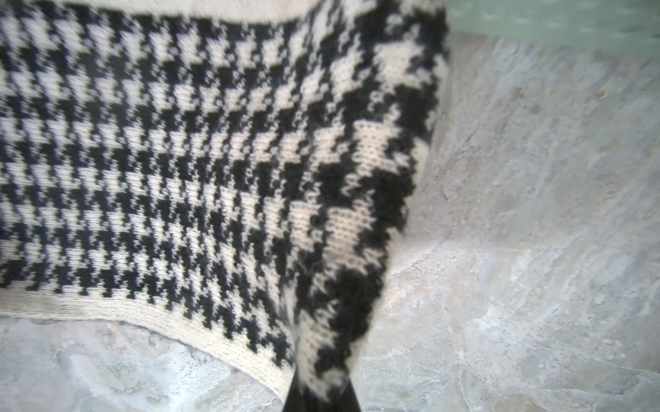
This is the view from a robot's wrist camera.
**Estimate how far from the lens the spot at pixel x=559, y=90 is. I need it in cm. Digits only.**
13.5

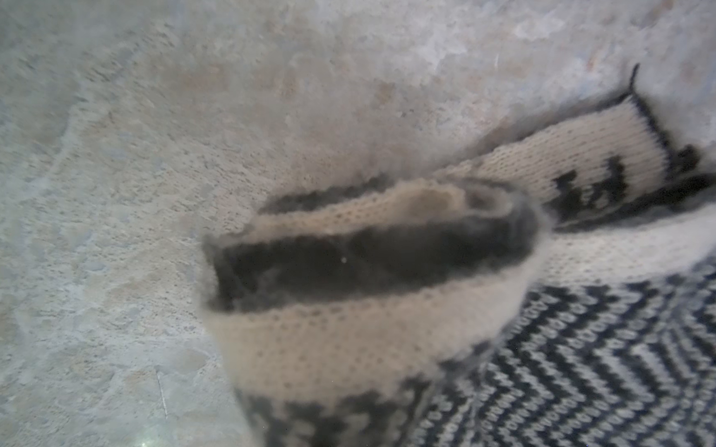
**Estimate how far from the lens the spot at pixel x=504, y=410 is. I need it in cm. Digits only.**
10.8

